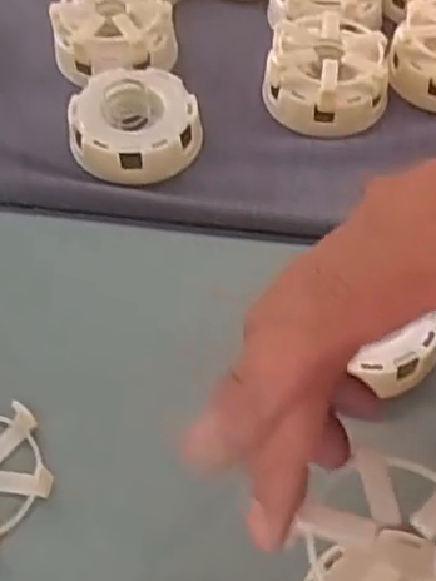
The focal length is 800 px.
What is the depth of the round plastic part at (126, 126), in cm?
40.6
